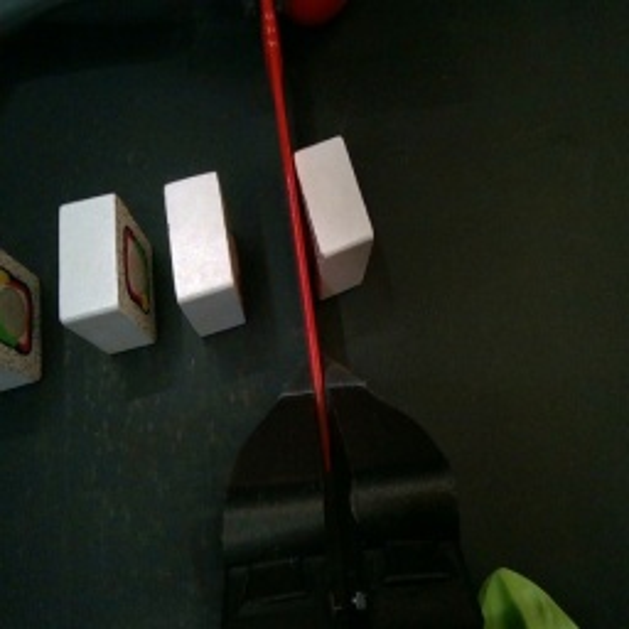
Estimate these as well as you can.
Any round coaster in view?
no
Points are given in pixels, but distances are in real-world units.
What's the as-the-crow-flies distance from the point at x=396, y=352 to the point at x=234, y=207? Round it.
9 cm
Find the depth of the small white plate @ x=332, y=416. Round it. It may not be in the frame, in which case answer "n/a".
n/a
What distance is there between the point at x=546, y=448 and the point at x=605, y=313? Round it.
6 cm
